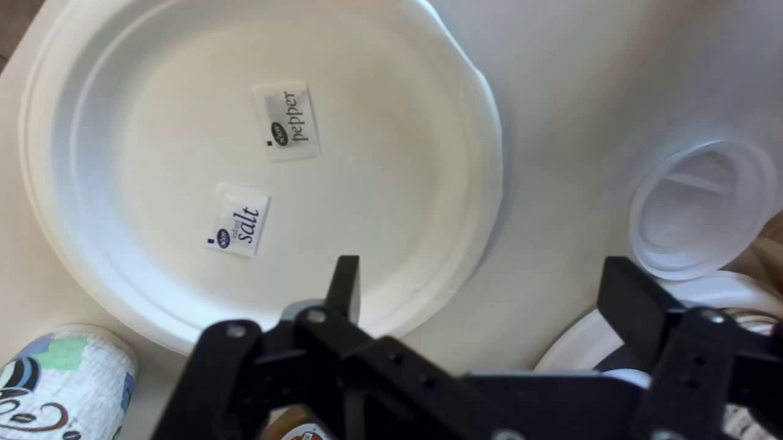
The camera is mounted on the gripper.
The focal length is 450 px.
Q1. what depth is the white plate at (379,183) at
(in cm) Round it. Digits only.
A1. 25

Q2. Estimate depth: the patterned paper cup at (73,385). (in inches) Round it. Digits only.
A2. 9

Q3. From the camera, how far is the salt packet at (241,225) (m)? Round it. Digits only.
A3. 0.24

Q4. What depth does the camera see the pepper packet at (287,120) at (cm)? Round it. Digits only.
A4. 22

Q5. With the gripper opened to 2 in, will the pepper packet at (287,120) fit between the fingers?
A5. Yes.

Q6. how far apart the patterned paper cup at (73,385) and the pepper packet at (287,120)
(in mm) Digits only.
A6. 166

